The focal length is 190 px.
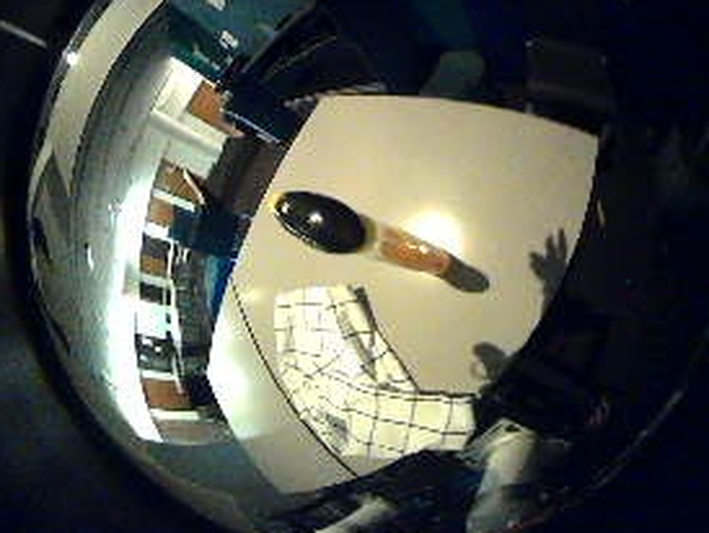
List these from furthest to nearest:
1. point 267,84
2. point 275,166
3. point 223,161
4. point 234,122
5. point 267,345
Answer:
point 223,161, point 234,122, point 275,166, point 267,84, point 267,345

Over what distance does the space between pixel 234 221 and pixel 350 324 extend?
5.840 ft

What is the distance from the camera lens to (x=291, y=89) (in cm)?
140.9

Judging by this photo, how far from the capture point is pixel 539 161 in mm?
177

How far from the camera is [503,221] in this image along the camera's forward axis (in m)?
0.221

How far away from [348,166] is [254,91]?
92.48 inches

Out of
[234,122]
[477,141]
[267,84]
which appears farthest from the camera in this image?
[234,122]

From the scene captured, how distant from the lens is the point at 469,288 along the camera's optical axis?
25.2 cm

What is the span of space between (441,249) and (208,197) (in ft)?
14.206

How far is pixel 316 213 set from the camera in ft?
0.357

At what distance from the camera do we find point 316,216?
0.109 m

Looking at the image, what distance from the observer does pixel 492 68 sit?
542 mm

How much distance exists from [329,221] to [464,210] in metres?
0.240

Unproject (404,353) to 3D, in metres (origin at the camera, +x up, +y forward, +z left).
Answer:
(-0.143, 0.307, -0.076)

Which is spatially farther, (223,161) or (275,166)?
(223,161)

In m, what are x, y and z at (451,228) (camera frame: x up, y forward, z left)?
(0.052, 0.270, -0.147)

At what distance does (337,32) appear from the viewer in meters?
0.456

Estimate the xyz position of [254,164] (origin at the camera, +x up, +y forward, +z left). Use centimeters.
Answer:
(169.0, 300.2, 186.1)

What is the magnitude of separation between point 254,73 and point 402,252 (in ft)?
7.490

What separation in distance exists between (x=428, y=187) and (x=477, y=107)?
0.629 feet

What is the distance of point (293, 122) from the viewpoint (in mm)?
2085

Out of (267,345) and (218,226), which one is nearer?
(267,345)

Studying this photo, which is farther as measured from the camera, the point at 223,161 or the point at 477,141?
the point at 223,161
